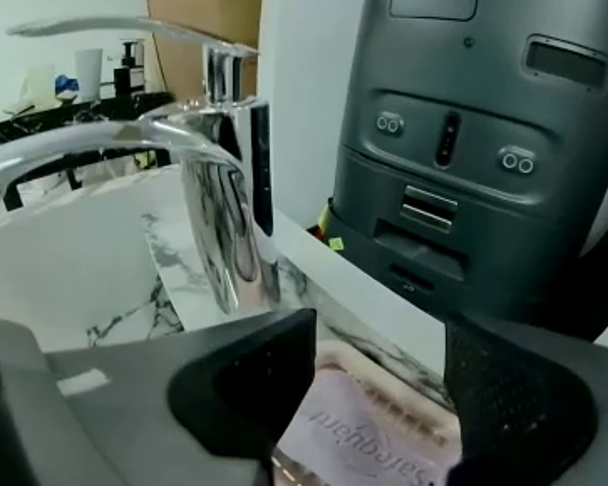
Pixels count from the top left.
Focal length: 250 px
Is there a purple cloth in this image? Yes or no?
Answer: No
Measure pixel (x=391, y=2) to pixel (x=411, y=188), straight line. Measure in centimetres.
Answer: 34.4 cm
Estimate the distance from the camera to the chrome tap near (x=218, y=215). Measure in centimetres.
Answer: 12.2 cm
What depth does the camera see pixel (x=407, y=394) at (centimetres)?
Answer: 12.7 cm
